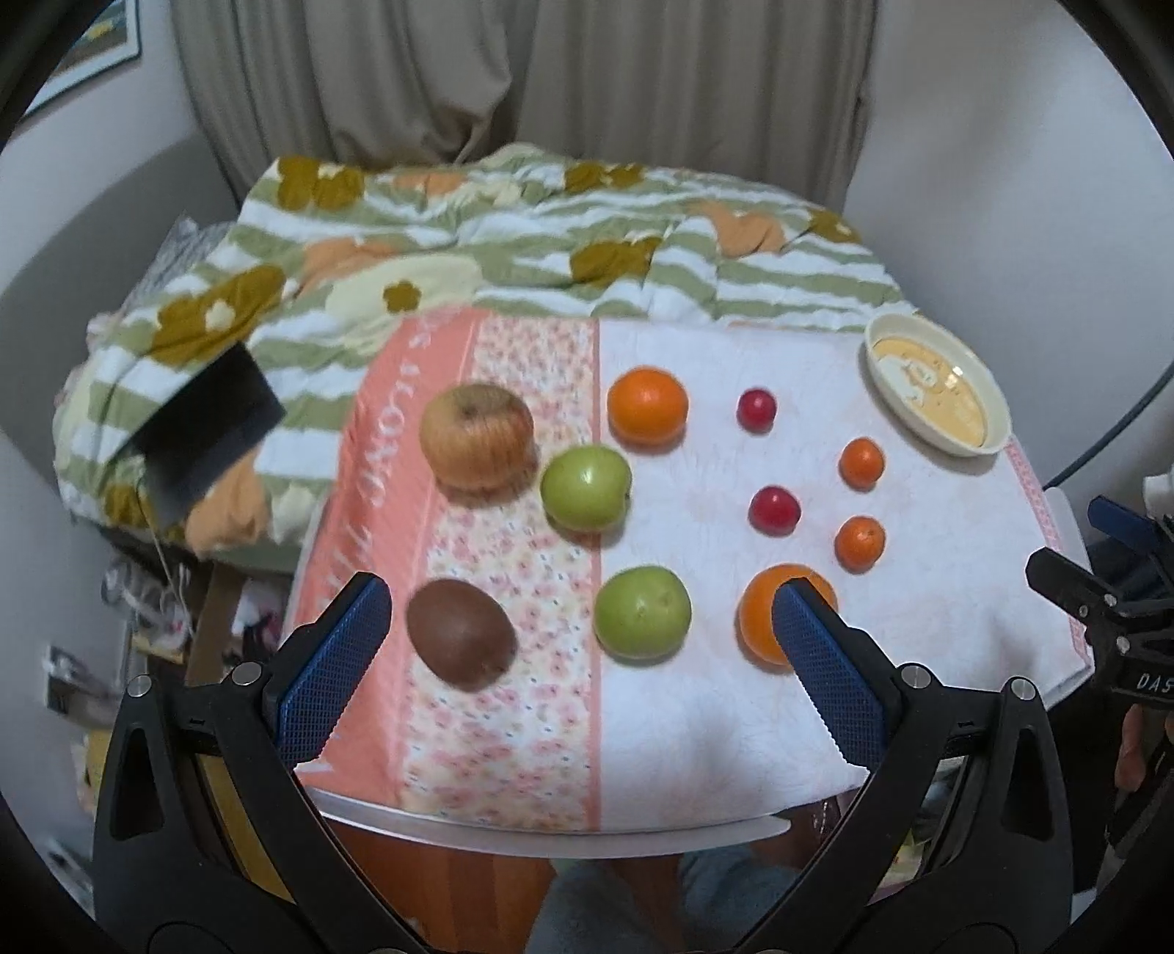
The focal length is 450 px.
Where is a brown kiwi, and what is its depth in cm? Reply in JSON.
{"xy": [461, 643], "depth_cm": 20.5}
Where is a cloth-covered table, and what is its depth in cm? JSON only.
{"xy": [698, 734], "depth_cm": 20.8}
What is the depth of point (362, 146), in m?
1.01
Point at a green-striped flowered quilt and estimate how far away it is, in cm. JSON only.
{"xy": [551, 235], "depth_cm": 82.5}
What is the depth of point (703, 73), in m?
0.97
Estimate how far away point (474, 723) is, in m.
0.21
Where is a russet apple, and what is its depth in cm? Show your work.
Location: (478, 437)
Opposite edges: (419, 437), (533, 437)
Span in the image = 533 − 419 = 114 px
Physical span ≈ 7.0 cm
Depth = focal length × physical span ÷ span in the image = 450 × 7.0 ÷ 114 = 27.6 cm
